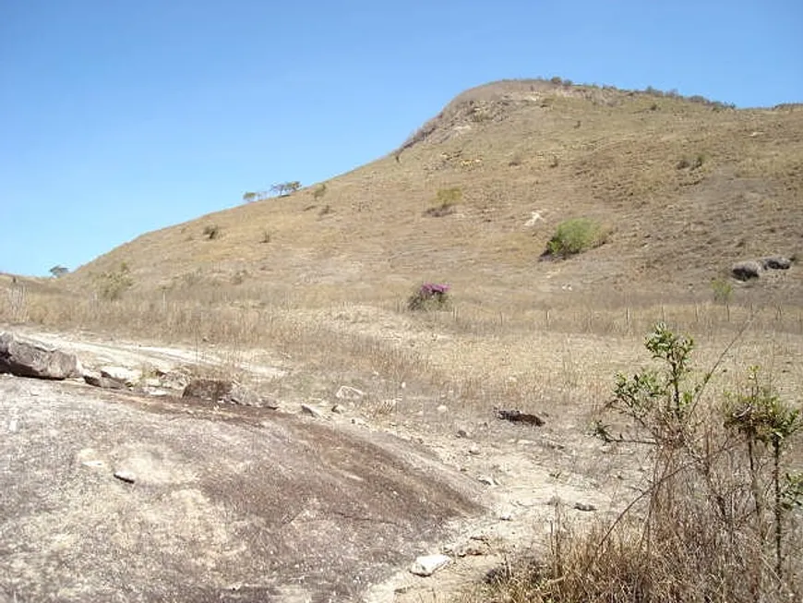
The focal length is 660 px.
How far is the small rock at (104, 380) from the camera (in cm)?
564.8
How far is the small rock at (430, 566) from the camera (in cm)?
378.3
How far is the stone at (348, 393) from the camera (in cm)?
818.0
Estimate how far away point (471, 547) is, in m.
4.09
